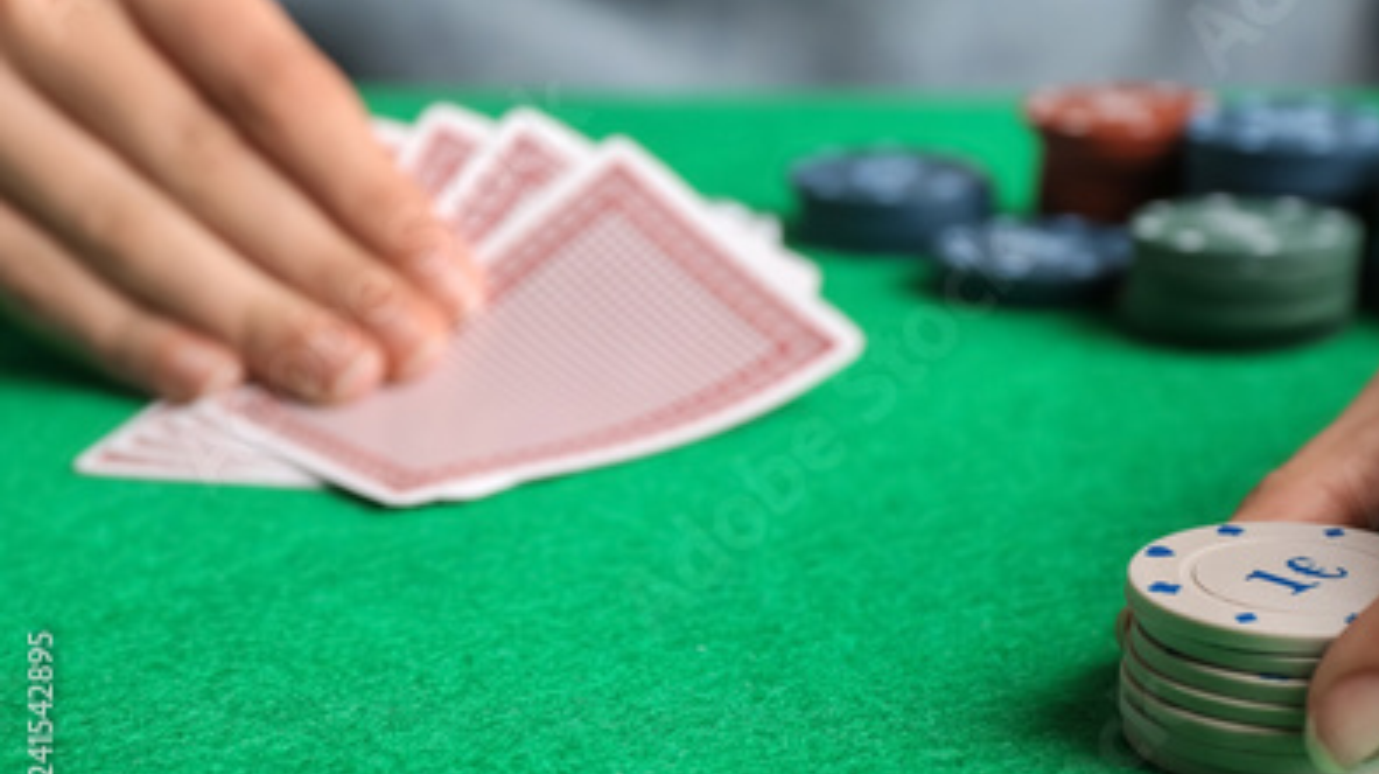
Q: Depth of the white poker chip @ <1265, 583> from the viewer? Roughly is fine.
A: approx. 32 cm
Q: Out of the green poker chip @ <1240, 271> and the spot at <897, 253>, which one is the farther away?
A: the spot at <897, 253>
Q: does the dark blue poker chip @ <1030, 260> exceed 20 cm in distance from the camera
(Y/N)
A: Y
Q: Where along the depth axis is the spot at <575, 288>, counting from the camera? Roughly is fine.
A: approx. 48 cm
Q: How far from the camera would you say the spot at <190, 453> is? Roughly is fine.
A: approx. 42 cm
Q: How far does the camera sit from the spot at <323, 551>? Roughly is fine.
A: approx. 39 cm
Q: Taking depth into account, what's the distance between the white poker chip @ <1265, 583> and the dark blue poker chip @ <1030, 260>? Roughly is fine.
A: approx. 21 cm
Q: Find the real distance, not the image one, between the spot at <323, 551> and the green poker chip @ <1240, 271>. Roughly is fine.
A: approx. 18 cm
